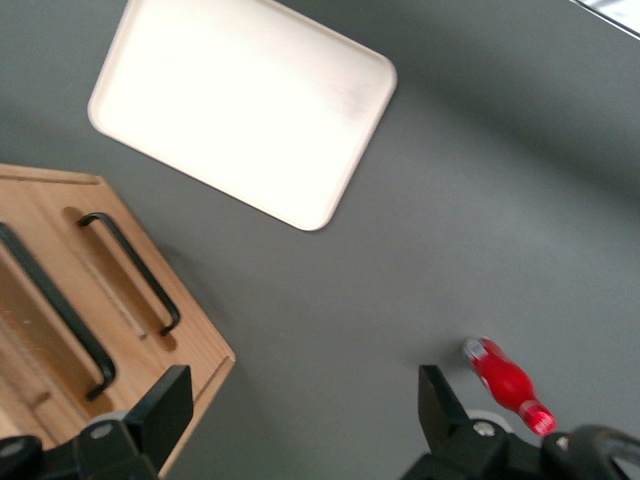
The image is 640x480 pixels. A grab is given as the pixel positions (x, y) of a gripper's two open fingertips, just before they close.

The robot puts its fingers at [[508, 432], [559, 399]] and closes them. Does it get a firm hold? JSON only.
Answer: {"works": true}

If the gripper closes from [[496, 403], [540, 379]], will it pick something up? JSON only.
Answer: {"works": false, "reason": "slips"}

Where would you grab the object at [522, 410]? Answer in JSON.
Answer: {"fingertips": [[504, 417], [548, 392]]}

